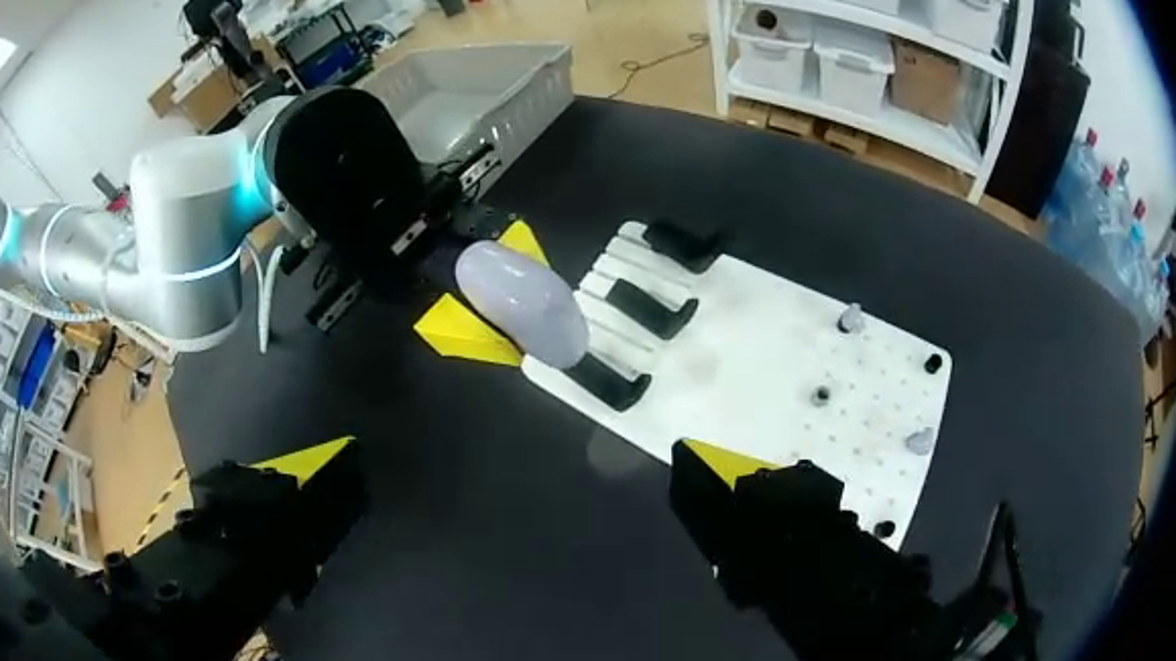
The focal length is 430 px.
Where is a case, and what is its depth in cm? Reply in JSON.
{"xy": [519, 304], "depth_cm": 14.0}
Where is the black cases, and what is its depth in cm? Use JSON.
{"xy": [611, 381], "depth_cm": 26.2}
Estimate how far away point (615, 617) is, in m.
0.200
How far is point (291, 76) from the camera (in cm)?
269.5
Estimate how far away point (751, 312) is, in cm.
27.7
